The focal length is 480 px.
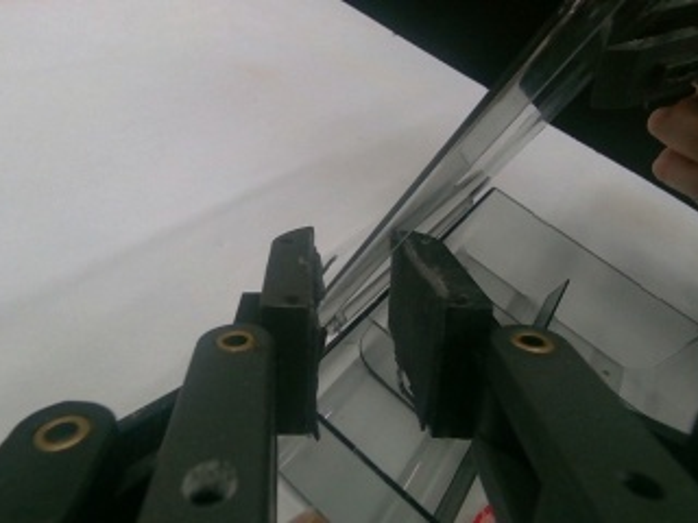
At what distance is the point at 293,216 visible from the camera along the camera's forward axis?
0.26 m

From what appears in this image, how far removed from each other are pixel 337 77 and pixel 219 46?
0.10 m

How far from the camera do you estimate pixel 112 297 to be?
181mm

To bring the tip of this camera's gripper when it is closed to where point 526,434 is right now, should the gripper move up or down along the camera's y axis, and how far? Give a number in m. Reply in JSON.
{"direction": "down", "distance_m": 0.020}

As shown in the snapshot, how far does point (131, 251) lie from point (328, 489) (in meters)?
0.13

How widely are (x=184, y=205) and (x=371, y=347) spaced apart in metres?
0.12

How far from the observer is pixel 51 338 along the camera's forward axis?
6.30 inches

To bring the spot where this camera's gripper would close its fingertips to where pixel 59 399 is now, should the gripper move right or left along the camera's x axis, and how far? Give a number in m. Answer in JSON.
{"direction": "left", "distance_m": 0.095}

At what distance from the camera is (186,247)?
0.21 m

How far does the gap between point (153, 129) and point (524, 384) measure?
0.851ft

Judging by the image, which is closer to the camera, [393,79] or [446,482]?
[446,482]

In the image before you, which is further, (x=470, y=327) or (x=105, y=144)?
(x=105, y=144)

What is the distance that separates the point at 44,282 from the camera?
17.4 cm

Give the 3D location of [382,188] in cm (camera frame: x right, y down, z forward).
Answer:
(2.1, -4.7, 31.0)

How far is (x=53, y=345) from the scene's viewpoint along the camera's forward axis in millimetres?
159

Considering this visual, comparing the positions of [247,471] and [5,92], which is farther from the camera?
[5,92]

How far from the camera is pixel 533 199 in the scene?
375 millimetres

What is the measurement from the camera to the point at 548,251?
257 millimetres

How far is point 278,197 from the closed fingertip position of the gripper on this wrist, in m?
0.16

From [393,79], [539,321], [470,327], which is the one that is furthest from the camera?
[393,79]

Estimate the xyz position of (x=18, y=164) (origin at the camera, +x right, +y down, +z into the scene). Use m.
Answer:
(-0.156, -0.046, 0.209)

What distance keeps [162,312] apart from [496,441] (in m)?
0.15

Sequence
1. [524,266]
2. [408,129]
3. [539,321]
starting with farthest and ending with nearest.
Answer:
[408,129]
[524,266]
[539,321]

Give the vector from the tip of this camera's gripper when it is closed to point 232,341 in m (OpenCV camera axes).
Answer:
(-0.018, 0.011, -0.038)

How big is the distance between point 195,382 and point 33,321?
0.448 feet

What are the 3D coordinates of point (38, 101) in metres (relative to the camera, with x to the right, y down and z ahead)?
(-0.172, -0.089, 0.246)

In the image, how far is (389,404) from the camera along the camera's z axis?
0.628 ft
